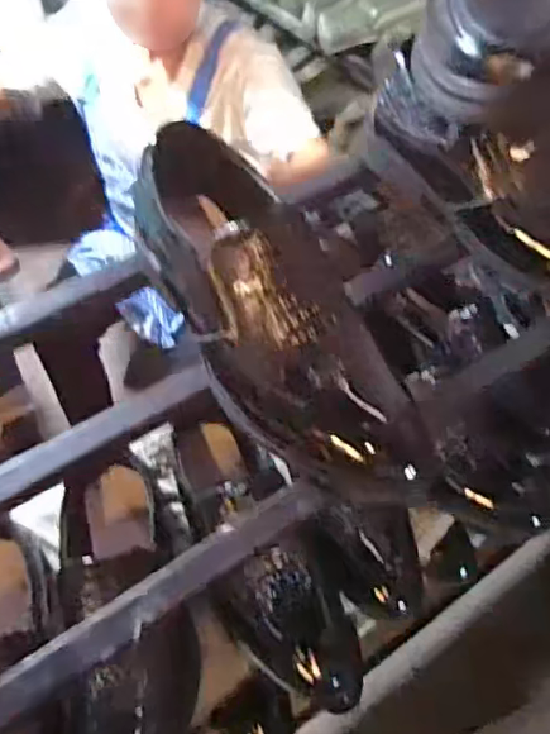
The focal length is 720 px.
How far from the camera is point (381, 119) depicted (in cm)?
55.6

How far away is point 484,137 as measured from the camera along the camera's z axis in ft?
1.64

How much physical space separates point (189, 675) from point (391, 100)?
0.46m

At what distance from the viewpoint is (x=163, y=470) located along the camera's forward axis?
67.3cm

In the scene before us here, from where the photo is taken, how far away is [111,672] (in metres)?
0.51

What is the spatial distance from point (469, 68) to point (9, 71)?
1.14 metres

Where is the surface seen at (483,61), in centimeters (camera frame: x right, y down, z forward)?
(12.7, -18.3, 44.0)

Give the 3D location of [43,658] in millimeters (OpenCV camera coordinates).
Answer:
(-113, 144, 354)

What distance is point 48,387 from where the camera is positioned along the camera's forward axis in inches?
52.31

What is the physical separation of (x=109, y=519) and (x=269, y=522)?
265 millimetres

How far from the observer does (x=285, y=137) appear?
3.772ft

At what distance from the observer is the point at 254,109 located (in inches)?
44.69

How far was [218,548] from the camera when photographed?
0.39 meters

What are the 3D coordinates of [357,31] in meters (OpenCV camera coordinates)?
(0.165, -0.655, 1.449)

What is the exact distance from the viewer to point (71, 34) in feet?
4.59
